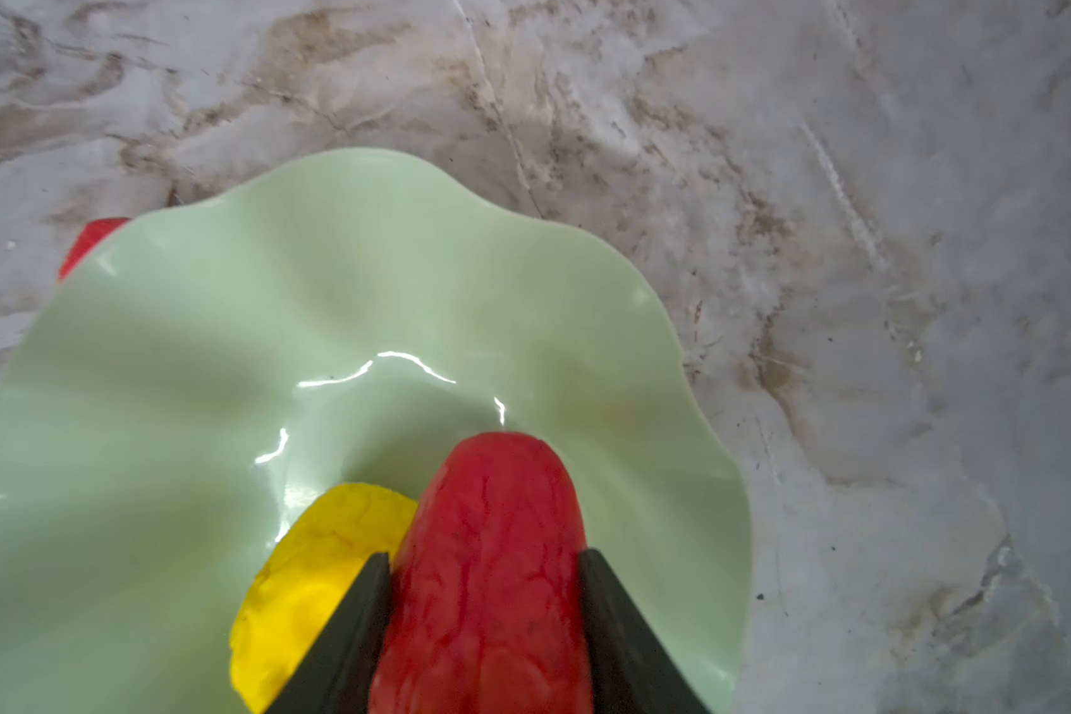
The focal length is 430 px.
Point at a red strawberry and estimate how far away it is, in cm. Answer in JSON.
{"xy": [483, 639], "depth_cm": 7.5}
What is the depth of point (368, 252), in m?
0.132
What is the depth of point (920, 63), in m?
0.176
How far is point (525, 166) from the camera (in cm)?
17.6
